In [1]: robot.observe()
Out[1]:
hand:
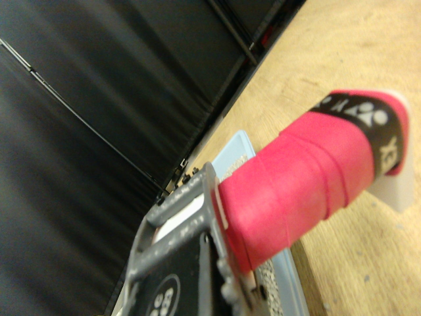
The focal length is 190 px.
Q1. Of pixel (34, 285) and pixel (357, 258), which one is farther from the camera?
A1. pixel (34, 285)

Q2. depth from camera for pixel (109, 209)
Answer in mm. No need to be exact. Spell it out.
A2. six hundred forty-one millimetres

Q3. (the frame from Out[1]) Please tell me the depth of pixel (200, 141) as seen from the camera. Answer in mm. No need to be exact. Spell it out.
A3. seven hundred twenty-five millimetres

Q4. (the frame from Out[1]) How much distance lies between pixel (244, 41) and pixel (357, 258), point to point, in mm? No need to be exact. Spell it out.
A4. six hundred thirty millimetres

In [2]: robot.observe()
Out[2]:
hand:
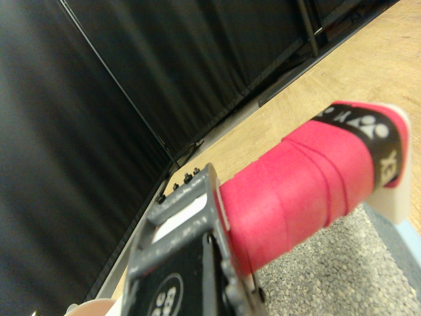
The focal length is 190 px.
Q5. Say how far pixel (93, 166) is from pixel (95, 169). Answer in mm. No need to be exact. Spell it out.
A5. eleven millimetres

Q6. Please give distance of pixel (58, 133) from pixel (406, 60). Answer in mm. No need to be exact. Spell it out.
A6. seven hundred thirty-five millimetres

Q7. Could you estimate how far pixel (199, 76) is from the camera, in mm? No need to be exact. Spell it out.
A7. six hundred two millimetres

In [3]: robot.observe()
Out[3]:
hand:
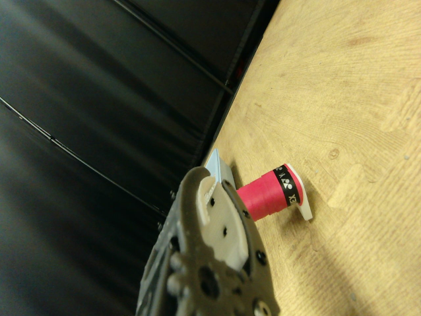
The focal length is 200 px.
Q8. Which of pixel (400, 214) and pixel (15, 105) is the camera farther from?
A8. pixel (15, 105)

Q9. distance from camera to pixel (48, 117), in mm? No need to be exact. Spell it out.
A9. six hundred seventy-eight millimetres

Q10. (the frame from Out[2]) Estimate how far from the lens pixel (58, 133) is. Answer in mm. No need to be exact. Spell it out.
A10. five hundred thirty-five millimetres

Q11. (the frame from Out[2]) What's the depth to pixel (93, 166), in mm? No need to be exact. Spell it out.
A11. five hundred seventy-six millimetres

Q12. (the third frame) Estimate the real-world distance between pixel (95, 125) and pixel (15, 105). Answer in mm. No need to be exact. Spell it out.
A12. two hundred seventy-five millimetres

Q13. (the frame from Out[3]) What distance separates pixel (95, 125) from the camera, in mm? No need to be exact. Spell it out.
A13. seven hundred sixteen millimetres

